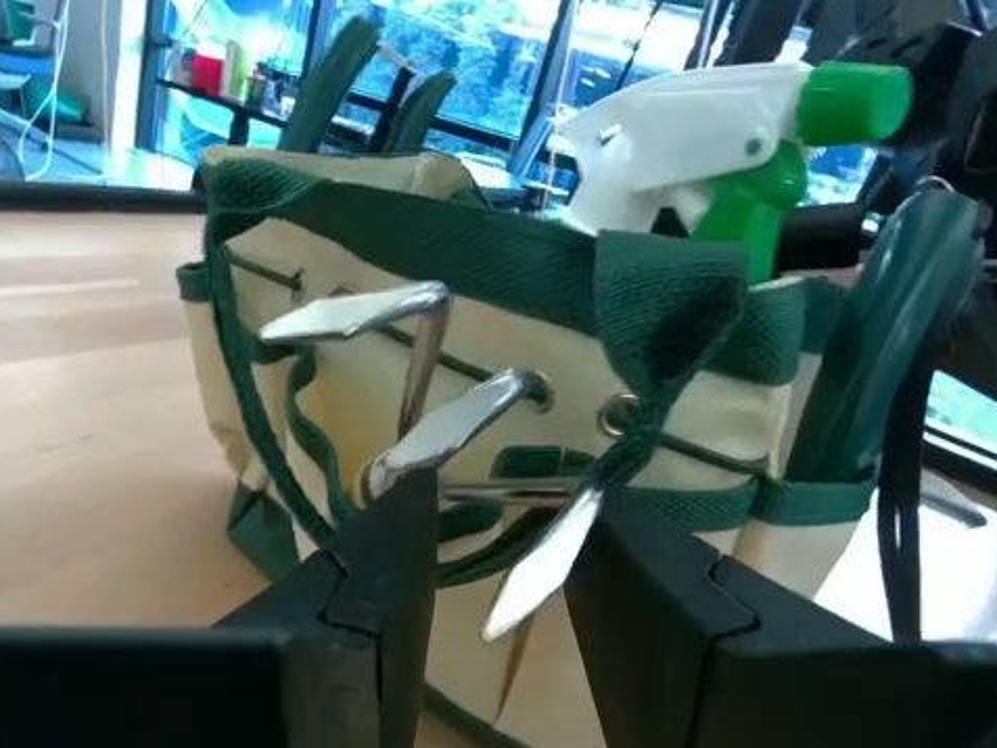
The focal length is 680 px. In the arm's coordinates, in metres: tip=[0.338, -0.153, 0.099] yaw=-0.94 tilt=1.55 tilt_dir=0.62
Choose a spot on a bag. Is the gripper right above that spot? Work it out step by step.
Bag: pixel (674, 354)
Going straight down, the gripper lands: below the picture
Offset right in the picture: about 0.022 m
Offset up in the picture: about 0.012 m
Picture right, in the arm's axes = (cos(yaw), sin(yaw)) = (cos(-0.94), sin(-0.94)) = (0.590, -0.808)
Picture up, in the arm's axes = (-sin(yaw), cos(yaw)) = (0.808, 0.590)
Move = offset right * picture right + offset up * picture up = 0.022 * (0.590, -0.808) + 0.012 * (0.808, 0.590) = (0.023, -0.011) m
Goal = tip + move = (0.338, -0.153) + (0.023, -0.011) = (0.361, -0.164) m
Distance to move = sqrt(0.023^2 + (-0.011)^2) = 0.025 m
Lined up (within 0.02 m)? 0.025 >= 0.02, so no
